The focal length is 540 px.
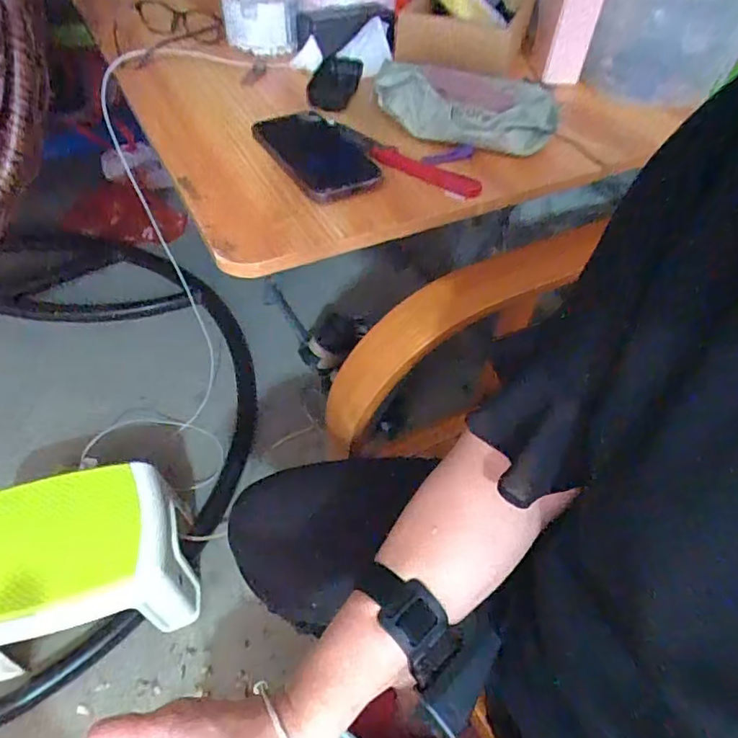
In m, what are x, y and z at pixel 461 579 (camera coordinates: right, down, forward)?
(0.060, 0.136, 0.352)

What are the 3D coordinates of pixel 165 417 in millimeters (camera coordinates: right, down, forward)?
(-423, 101, 1128)

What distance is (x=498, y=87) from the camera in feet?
2.070

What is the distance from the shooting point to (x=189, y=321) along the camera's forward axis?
1329 mm

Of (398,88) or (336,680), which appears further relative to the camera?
(398,88)

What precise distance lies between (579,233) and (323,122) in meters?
0.330

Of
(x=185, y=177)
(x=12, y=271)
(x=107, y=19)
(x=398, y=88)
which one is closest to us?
(x=185, y=177)

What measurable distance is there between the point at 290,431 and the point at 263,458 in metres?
0.100

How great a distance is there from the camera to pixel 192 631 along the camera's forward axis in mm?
887

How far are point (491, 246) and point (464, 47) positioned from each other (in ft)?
1.365

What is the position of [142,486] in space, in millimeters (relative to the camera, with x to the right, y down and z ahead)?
(-352, 182, 843)

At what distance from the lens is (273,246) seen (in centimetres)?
47.4

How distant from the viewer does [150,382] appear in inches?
52.52

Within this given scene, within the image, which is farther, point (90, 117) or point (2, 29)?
point (90, 117)

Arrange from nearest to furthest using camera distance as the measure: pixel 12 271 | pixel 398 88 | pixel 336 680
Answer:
pixel 336 680 < pixel 398 88 < pixel 12 271

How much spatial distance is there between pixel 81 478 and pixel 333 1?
2.592 ft

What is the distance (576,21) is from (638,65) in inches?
3.95

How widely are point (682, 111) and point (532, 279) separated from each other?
0.780ft

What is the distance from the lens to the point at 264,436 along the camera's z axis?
115.8cm

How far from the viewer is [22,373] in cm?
127.8

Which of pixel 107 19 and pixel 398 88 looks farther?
pixel 107 19

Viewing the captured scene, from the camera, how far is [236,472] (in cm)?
112.5

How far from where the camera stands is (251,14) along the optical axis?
0.721m
